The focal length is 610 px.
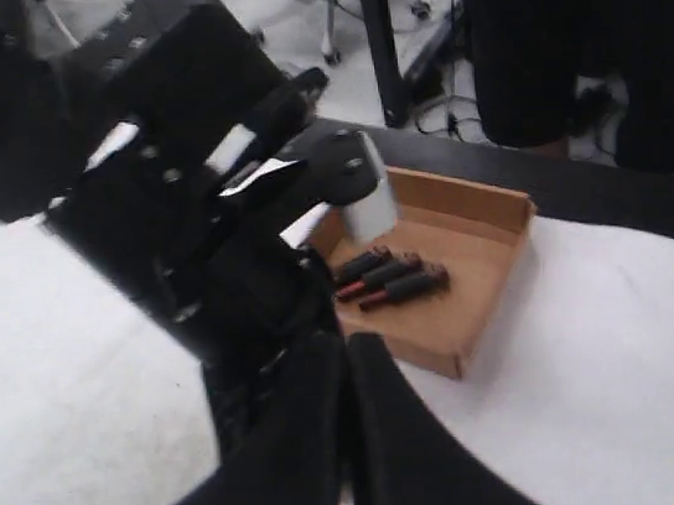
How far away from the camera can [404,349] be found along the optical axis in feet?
1.422

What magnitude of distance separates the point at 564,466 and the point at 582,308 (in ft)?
0.381

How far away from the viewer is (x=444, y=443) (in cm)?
8.1

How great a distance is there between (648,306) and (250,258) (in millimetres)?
316

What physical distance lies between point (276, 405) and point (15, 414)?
0.490m

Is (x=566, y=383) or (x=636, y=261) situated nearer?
(x=566, y=383)

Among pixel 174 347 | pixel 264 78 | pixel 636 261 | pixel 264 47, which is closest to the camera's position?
pixel 264 78

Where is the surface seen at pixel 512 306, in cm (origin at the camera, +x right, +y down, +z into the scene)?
(13.2, 4.0, 46.2)

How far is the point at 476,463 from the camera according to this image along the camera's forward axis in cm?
7.7

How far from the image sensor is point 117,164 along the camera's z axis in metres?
0.240

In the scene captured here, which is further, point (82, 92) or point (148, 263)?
point (148, 263)

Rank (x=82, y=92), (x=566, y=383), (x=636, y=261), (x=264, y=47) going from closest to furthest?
(x=82, y=92), (x=566, y=383), (x=636, y=261), (x=264, y=47)

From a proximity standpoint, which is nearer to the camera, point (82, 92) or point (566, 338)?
point (82, 92)

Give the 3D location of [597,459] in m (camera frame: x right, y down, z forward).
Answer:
(0.160, 0.127, 0.384)

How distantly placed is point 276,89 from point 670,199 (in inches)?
14.91

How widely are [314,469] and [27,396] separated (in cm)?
50.8

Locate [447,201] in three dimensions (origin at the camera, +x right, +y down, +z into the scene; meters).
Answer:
(0.095, -0.044, 0.518)

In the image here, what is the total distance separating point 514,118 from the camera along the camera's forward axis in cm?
100.3

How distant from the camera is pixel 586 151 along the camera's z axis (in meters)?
1.489

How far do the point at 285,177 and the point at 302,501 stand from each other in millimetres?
212

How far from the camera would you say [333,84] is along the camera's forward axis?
1.875 m

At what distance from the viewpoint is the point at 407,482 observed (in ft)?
0.235

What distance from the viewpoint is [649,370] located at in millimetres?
410
